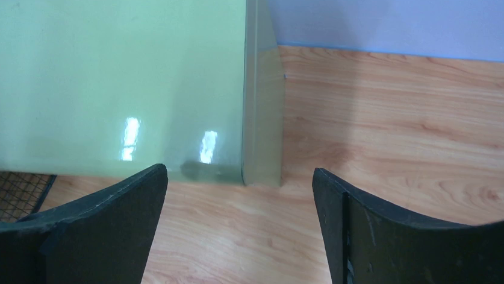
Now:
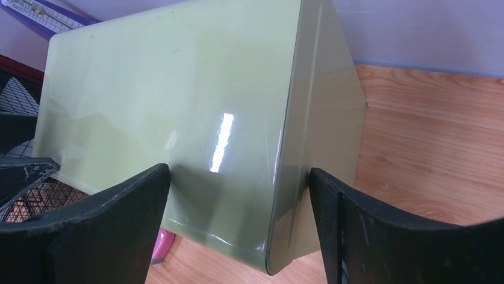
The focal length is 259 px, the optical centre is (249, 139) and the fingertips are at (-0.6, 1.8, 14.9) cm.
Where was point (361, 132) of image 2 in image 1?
[283, 99]
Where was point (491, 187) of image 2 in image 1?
[373, 127]
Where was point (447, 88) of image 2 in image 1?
[338, 61]
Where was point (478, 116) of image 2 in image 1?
[359, 79]
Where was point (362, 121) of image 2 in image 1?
[283, 90]
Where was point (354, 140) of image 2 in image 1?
[279, 106]
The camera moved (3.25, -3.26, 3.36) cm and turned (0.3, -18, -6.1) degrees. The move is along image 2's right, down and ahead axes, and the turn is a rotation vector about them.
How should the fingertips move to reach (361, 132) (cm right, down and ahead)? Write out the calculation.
Match in image 1: (283, 99)
Lens distortion: small
With the camera's turn undone = (283, 99) rotated by (-0.3, 18, 6.1) degrees = (377, 105)
Shift in y = 105 - 132 = -27 px
Pixels from centre = 105 - 139 = -34 px
Depth = (focal length × move down - pixels from centre × move ahead) / shift = (259 × (-3.26) - (-34) × 3.36) / (-27) = (-844.34 - (-114.24)) / (-27) = -730.1 / (-27) = 27.0 cm
Right of the camera = (x - centre x) × depth / focal length = (361 - 249) × 27.0 / 259 = 11.7 cm
Down from the camera = (y - centre y) × depth / focal length = (132 - 139) × 27.0 / 259 = -0.7 cm
Offset = (right, down, depth) - fingertips = (11.7, -0.7, 27.0) - (-0.6, 1.8, 14.9) = (12.3, -2.5, 12.1) cm
Is that point where the fingertips would close? no
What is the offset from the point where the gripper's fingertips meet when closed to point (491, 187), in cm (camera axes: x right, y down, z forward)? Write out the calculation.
Match in image 1: (373, 127)
Lens distortion: small
With the camera's turn undone = (373, 127) rotated by (-0.3, 18, 6.1) degrees = (496, 147)
Shift in y = 147 - 187 = -40 px
Pixels from centre = 147 - 139 = 8 px
Depth = (focal length × move down - pixels from centre × move ahead) / shift = (259 × (-3.26) - 8 × 3.36) / (-40) = (-844.34 - 26.88) / (-40) = -871.22 / (-40) = 21.8 cm
Right of the camera ≈ 20.7 cm
Down from the camera ≈ 4.1 cm
Offset = (right, down, depth) - fingertips = (20.7, 4.1, 21.8) - (-0.6, 1.8, 14.9) = (21.3, 2.3, 6.9) cm
Is that point where the fingertips would close? no
